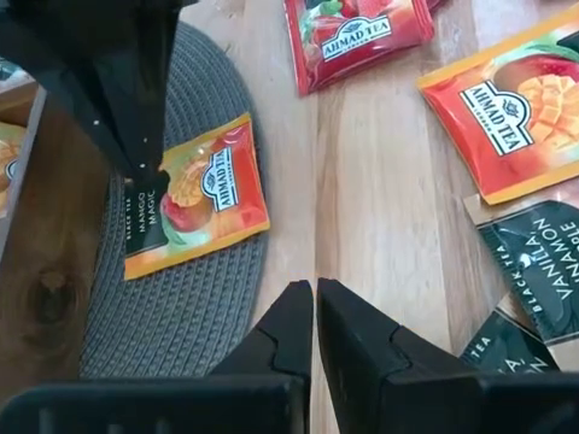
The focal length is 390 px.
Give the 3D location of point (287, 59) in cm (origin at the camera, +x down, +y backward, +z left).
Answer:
(-8.1, -20.3, 0.1)

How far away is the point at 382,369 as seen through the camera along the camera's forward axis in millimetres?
61

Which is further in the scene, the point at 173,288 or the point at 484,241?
the point at 173,288

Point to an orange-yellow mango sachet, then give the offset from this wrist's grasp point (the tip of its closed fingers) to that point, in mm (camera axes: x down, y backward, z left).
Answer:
(196, 194), offset (-31, -75, 50)

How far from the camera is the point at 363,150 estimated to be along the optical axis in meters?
0.168

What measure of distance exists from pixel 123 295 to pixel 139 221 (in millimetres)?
37

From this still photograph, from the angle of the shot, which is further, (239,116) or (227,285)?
(239,116)

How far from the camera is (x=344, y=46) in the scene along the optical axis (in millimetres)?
185

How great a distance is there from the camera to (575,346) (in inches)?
4.38

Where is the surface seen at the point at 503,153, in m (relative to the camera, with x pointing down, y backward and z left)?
(-0.023, -0.142, -0.076)

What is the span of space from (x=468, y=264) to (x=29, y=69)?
168mm

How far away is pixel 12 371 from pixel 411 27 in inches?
8.64

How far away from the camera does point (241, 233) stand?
167mm

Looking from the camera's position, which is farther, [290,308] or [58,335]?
[58,335]

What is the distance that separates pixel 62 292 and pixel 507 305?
179 mm

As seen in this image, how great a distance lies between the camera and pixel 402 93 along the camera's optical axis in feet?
0.563

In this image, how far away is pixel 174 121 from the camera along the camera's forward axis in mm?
215

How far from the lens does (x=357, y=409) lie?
72 mm
